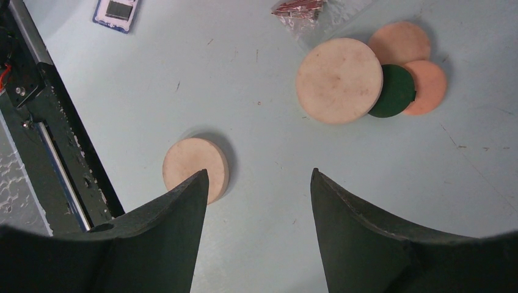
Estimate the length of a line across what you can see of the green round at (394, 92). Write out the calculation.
Physical size: about 4.9 cm
Opposite edges: (388, 117), (402, 67)
Size in pixels = sqrt((402 - 388)^2 + (117 - 67)^2) = 52 px
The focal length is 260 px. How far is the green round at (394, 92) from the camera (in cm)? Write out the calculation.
Distance from the camera = focal length * physical size / size in pixels = 260 * 4.9 / 52 = 24.5 cm
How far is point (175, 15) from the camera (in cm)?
35.0
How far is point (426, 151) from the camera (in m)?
0.26
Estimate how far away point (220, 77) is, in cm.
33.0
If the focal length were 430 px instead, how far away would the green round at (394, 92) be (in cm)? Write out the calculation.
Distance from the camera = focal length * physical size / size in pixels = 430 * 4.9 / 52 = 40.5 cm
